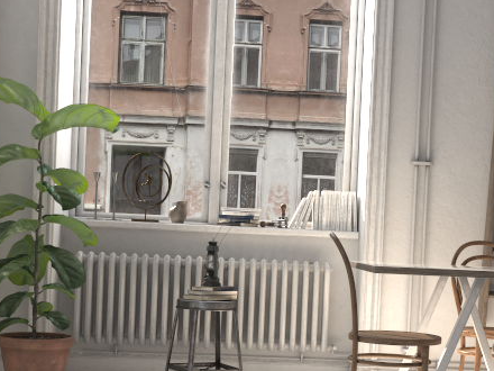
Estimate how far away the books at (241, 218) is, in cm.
610.7
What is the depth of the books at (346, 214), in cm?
619.5
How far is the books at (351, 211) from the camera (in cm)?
617.7
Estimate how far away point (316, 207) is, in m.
6.17
